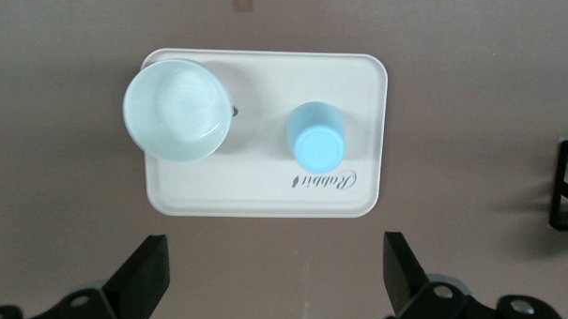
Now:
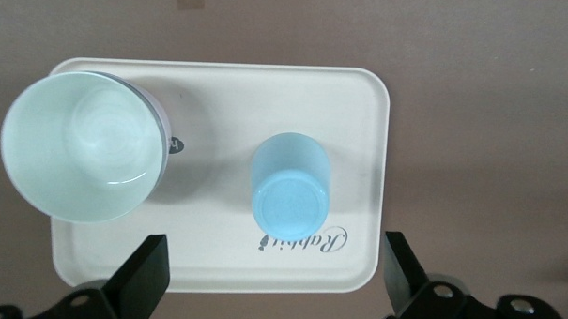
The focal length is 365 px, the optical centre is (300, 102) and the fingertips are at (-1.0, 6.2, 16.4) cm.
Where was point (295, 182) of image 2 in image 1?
[322, 133]
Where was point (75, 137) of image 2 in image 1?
[162, 106]
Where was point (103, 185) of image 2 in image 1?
[183, 139]
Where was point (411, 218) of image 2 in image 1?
[403, 164]
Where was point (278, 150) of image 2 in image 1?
[308, 112]
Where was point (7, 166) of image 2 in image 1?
[128, 126]
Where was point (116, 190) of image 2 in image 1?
[193, 143]
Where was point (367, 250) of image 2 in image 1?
[370, 187]
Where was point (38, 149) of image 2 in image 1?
[142, 114]
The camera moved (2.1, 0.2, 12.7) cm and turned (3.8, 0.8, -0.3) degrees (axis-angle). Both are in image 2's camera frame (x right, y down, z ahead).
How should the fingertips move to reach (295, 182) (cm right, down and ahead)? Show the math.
Same point in image 1: (322, 133)
Lens distortion: small
Corrected for the turn = (322, 133) rotated by (-3.8, -0.8, 0.3) degrees = (317, 158)
Shift in y = 158 - 182 = -24 px
Pixels from centre = 158 - 102 = 56 px
Depth = (focal length · move down - pixels from centre · move ahead) / shift = (365 · 0.2 - 56 · 12.7) / (-24) = (73 - 711.2) / (-24) = -638.2 / (-24) = 26.6 cm
Right of the camera = (x - centre x) · depth / focal length = (295 - 300) · 26.6 / 365 = -0.4 cm
Down from the camera = (y - centre y) · depth / focal length = (182 - 102) · 26.6 / 365 = 5.8 cm
From the fingertips = (right, down, depth) - fingertips = (-0.4, 5.8, 26.6) - (-1.0, 6.2, 16.4) = (0.6, -0.4, 10.2) cm
Between the fingers? no
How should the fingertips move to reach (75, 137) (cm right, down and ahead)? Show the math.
Same point in image 1: (162, 106)
Lens distortion: small
Corrected for the turn = (162, 106) rotated by (-3.8, -0.8, 0.3) degrees = (156, 130)
Shift in x = 156 - 75 = 81 px
Pixels from centre = 156 - 300 = -144 px
Depth = (focal length · move right - pixels from centre · move ahead) / shift = (365 · 2.1 - (-144) · 12.7) / 81 = (766.5 - (-1828.8)) / 81 = 2595.3 / 81 = 32.0 cm
Right of the camera ≈ -19.9 cm
Down from the camera ≈ 3.1 cm
From the fingertips = (right, down, depth) - fingertips = (-19.9, 3.1, 32.0) - (-1.0, 6.2, 16.4) = (-18.9, -3.1, 15.6) cm
Between the fingers? no
